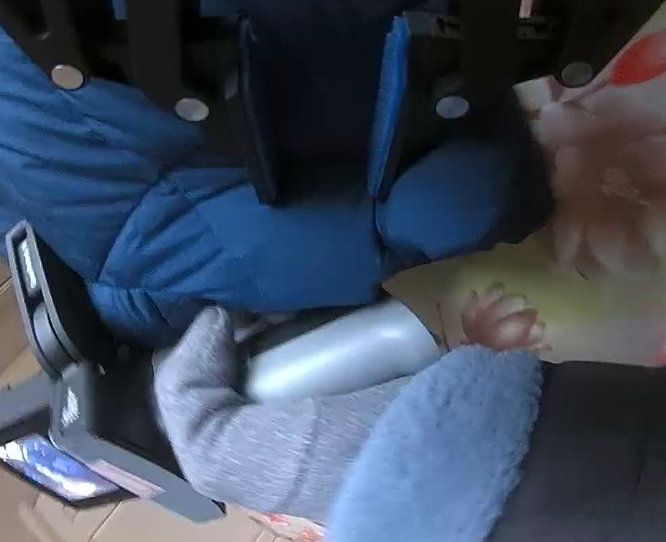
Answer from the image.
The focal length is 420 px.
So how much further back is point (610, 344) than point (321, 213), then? 0.04 meters
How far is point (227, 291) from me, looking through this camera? 0.14 meters
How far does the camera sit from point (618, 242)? 0.14 meters
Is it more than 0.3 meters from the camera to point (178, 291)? No
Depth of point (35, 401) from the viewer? 0.13 meters
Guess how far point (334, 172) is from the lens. 0.12 meters
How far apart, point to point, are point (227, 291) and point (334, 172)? 0.05 meters
